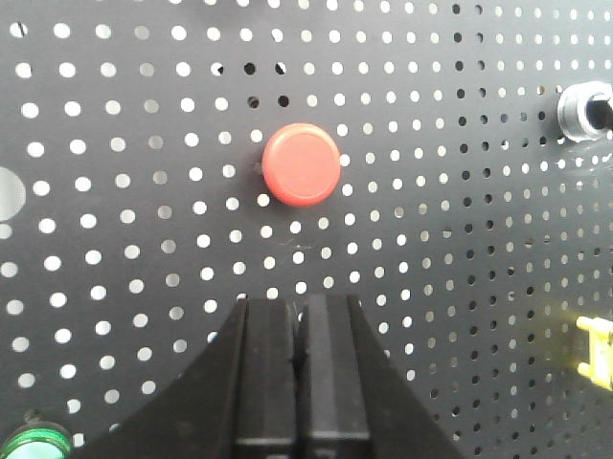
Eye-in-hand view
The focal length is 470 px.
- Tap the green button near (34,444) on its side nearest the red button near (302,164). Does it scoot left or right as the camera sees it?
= left
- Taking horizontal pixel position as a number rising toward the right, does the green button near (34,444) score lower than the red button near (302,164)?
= yes
